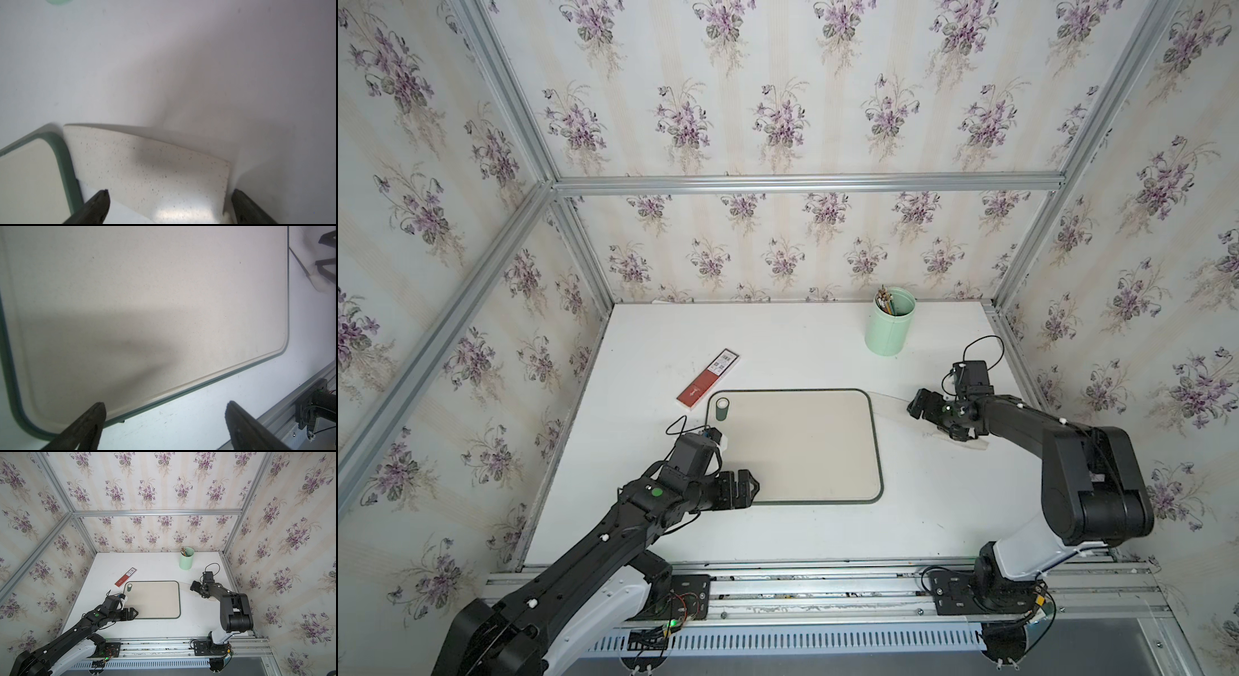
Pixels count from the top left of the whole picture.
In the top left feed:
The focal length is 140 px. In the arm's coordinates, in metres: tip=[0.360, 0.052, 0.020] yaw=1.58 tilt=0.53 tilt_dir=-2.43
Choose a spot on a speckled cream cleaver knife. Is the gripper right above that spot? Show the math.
Speckled cream cleaver knife: pixel (150, 178)
Spot straight below the gripper: (174, 185)
Offset right in the image: about -0.022 m
Offset up in the image: about 0.002 m
Image right, in the arm's axes = (cos(yaw), sin(yaw)) = (cos(1.58), sin(1.58)) = (-0.009, 1.000)
Image up, in the arm's axes = (-sin(yaw), cos(yaw)) = (-1.000, -0.009)
Move = offset right * image right + offset up * image up = -0.022 * (-0.009, 1.000) + 0.002 * (-1.000, -0.009) = (-0.002, -0.022) m
New position = tip + move = (0.360, 0.052) + (-0.002, -0.022) = (0.358, 0.030) m
Distance to move = sqrt((-0.002)^2 + (-0.022)^2) = 0.022 m
Lined up (within 0.02 m)? 0.022 >= 0.02, so no
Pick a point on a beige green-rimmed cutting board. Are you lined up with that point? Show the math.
Beige green-rimmed cutting board: pixel (14, 185)
Spot straight below the gripper: (174, 185)
Offset right in the image: about -0.250 m
Offset up in the image: about -0.048 m
Image right, in the arm's axes = (cos(yaw), sin(yaw)) = (cos(1.58), sin(1.58)) = (-0.009, 1.000)
Image up, in the arm's axes = (-sin(yaw), cos(yaw)) = (-1.000, -0.009)
Move = offset right * image right + offset up * image up = -0.250 * (-0.009, 1.000) + (-0.048) * (-1.000, -0.009) = (0.050, -0.250) m
New position = tip + move = (0.360, 0.052) + (0.050, -0.250) = (0.410, -0.198) m
Distance to move = sqrt(0.050^2 + (-0.250)^2) = 0.255 m
Lined up (within 0.02 m)? 0.255 >= 0.02, so no
